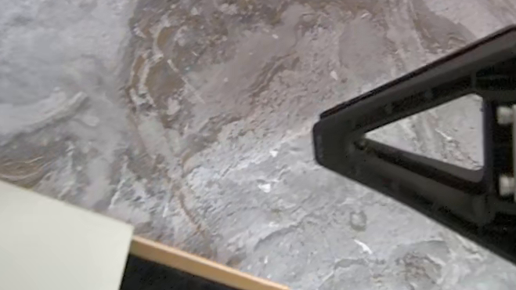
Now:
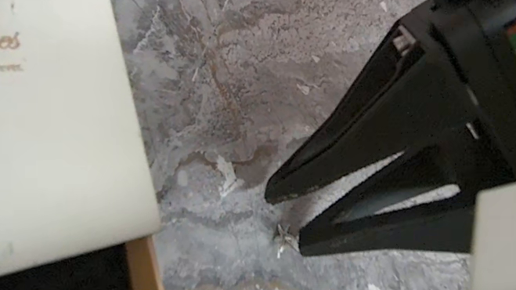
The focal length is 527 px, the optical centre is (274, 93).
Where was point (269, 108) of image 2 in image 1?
[235, 218]
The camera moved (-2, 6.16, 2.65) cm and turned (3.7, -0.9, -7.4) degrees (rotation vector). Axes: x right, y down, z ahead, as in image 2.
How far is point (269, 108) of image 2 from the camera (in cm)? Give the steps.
Match in image 1: (235, 218)
Lens distortion: small, but non-square pixels can throw off triangulation
Estimated depth ≈ 21.5 cm
